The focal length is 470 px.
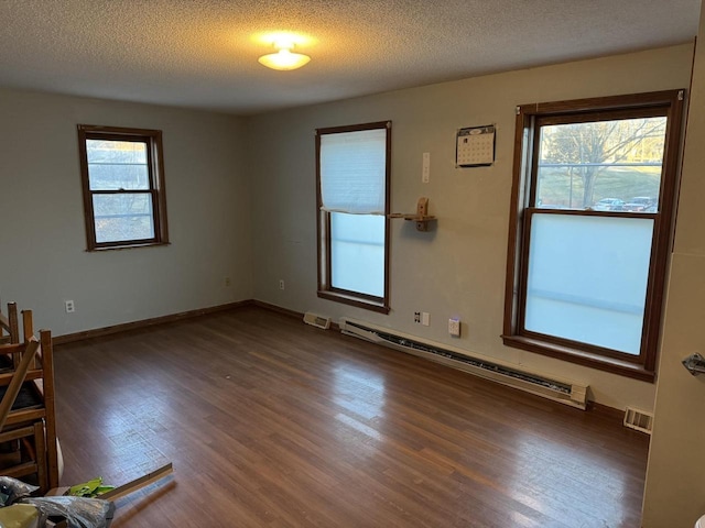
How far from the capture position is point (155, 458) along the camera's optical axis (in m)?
2.62

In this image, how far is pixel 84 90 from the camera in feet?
13.4

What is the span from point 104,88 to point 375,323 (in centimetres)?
315

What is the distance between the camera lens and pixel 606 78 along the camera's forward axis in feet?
9.64

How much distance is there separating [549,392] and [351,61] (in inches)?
104

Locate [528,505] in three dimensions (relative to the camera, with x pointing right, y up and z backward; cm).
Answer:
(83, -114, -223)

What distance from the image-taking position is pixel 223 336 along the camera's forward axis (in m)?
4.77

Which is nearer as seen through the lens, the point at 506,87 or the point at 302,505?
the point at 302,505

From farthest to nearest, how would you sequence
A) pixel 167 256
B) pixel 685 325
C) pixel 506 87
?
pixel 167 256 → pixel 506 87 → pixel 685 325

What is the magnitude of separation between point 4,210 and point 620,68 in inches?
191

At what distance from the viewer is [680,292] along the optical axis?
1854 mm

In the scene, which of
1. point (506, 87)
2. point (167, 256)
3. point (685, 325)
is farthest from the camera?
point (167, 256)

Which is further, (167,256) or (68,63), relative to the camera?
(167,256)

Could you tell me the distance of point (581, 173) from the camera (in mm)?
3186

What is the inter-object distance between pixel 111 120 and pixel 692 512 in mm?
5163

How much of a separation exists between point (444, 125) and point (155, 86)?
237 centimetres

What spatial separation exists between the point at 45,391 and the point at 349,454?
1.54m

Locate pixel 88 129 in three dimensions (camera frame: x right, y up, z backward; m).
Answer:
(-2.47, 1.26, -4.44)

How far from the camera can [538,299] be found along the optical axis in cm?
350

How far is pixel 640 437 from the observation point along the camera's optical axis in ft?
9.41

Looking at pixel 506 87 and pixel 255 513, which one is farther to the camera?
pixel 506 87

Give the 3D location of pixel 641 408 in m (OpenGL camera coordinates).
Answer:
(1.82, -0.91, -2.99)

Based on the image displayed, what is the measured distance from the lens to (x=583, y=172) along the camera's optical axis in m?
3.18
